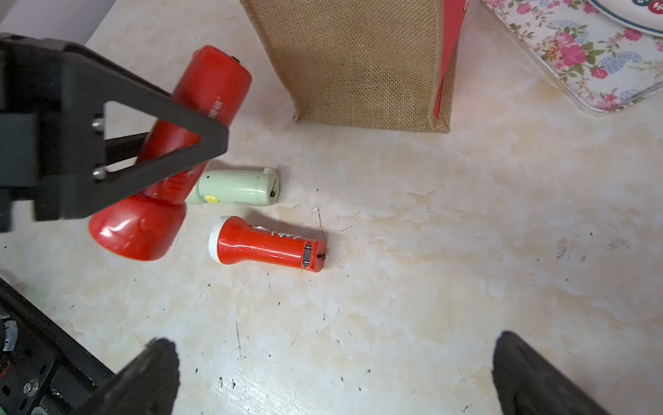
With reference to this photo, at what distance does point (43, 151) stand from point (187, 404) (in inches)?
11.71

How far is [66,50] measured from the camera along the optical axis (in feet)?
0.45

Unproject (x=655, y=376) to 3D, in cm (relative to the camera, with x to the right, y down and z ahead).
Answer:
(24.2, 11.6, 25.5)

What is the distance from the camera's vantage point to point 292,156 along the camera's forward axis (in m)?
0.40

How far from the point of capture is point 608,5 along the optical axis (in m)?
0.33

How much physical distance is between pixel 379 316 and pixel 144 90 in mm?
262

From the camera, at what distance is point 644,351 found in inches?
10.25

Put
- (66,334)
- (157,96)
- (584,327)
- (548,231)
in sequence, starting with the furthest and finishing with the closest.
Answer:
(66,334), (548,231), (584,327), (157,96)

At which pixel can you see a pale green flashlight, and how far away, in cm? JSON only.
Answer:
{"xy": [239, 188], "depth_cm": 36.2}

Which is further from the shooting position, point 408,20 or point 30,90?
point 408,20

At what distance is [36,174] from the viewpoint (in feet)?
0.43

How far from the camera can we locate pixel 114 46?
0.57 m

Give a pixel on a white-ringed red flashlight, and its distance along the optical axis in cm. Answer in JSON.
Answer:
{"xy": [265, 248], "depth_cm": 33.1}

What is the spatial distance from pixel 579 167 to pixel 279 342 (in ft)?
1.09

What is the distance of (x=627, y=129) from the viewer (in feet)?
1.00

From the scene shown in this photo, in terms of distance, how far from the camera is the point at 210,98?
18.7cm

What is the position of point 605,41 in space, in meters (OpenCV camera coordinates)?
(0.291, -0.164, 0.326)

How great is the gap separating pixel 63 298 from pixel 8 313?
78 millimetres

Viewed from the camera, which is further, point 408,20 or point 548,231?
point 548,231

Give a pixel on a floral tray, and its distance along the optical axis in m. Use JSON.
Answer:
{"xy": [551, 21], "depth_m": 0.349}
